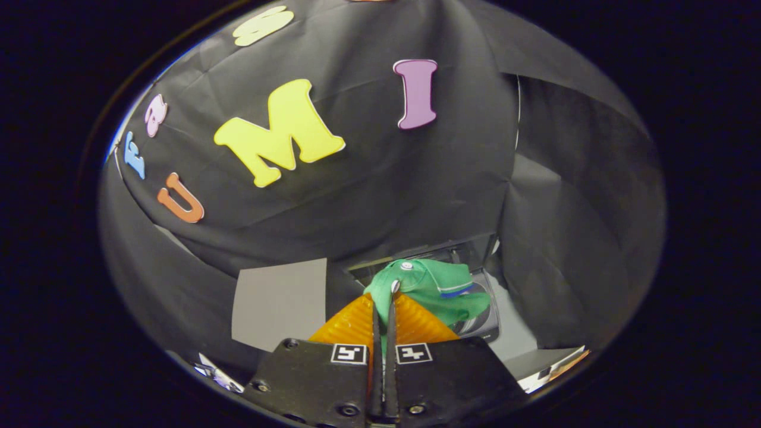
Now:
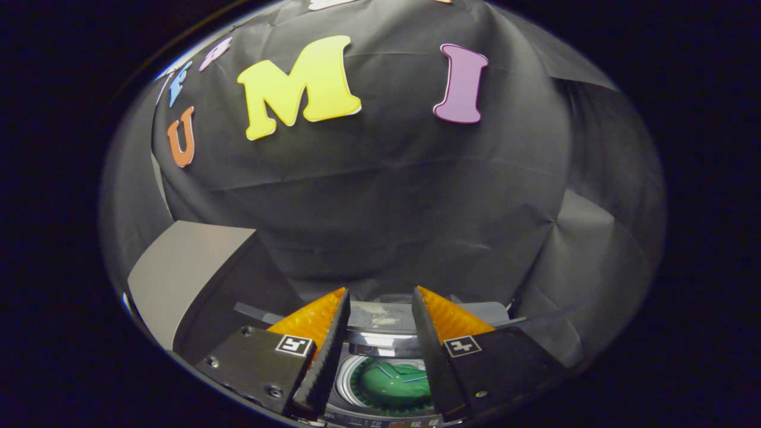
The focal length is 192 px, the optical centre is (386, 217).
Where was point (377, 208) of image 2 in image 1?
[375, 198]
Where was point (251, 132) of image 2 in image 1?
[258, 181]
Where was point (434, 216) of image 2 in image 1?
[416, 192]
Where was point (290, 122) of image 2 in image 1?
[292, 167]
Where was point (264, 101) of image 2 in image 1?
[259, 156]
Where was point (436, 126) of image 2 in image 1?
[403, 134]
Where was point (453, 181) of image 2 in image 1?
[424, 167]
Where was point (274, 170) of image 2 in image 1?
[288, 199]
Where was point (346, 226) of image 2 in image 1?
[356, 216]
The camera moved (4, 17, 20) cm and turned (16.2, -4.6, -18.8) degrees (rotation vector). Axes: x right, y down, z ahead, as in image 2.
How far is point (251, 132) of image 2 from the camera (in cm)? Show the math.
In image 1: (258, 181)
Lens distortion: too large to triangulate
Estimated depth ≈ 40.2 cm
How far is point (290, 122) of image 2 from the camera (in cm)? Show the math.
In image 1: (292, 167)
Lens distortion: too large to triangulate
Estimated depth ≈ 39.6 cm
